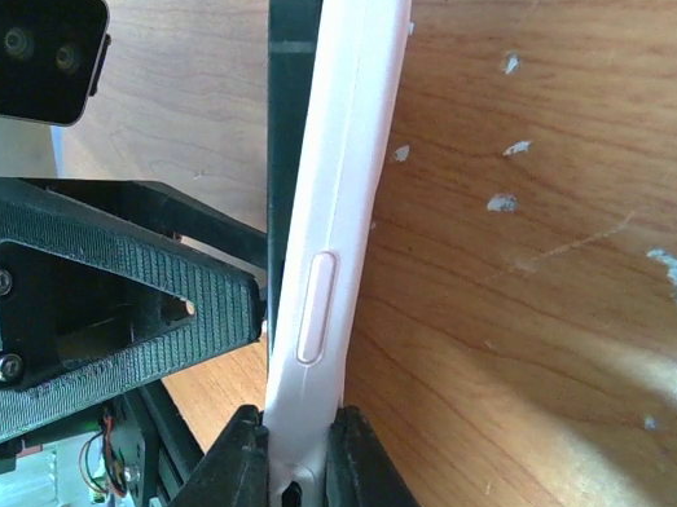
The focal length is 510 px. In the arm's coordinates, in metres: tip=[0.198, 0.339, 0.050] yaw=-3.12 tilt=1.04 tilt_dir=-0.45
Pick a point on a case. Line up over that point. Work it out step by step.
Case: at (333, 203)
Spot straight below the gripper: (450, 382)
Offset right in the picture ≈ 0.016 m, after correcting for the viewing angle (in raw pixels, the point is left of the landing spot)
Offset up in the picture ≈ 0.041 m
Picture right, in the arm's axes = (cos(yaw), sin(yaw)) = (cos(-3.12), sin(-3.12)) = (-1.000, -0.022)
Picture up, in the arm's axes = (-sin(yaw), cos(yaw)) = (0.022, -1.000)
Move = offset right × picture right + offset up × picture up = 0.016 × (-1.000, -0.022) + 0.041 × (0.022, -1.000) = (-0.015, -0.041) m
New position = tip + move = (0.198, 0.339) + (-0.015, -0.041) = (0.183, 0.298) m
Length of the move = √((-0.015)² + (-0.041)²) = 0.044 m
Lined up before the move (within 0.02 m)? 0.044 ≥ 0.02, so no
